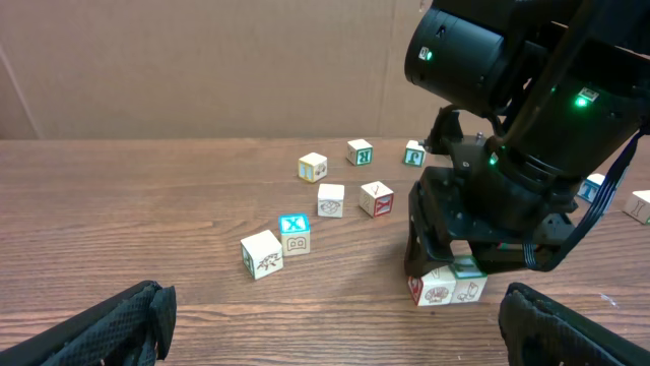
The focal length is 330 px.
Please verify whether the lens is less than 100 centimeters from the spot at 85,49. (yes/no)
yes
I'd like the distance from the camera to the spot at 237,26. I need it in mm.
Approximately 527 millimeters.
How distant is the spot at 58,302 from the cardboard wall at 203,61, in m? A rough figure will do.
About 0.41 meters, straight-line.
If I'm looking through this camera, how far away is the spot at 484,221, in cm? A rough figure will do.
It's 23 centimeters away.
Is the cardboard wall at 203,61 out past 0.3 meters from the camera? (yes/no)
yes
